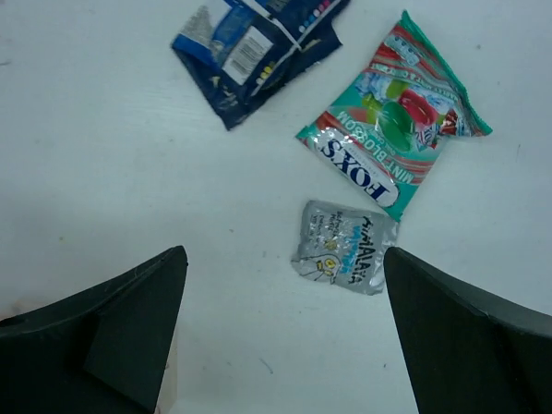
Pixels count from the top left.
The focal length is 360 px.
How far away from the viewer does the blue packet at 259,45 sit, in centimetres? 34.4
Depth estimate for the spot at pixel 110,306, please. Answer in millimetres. 88
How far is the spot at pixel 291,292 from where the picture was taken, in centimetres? 40.6
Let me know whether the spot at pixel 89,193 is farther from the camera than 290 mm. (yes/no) yes
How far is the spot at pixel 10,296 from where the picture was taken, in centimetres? 44.9
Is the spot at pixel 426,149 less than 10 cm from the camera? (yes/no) no
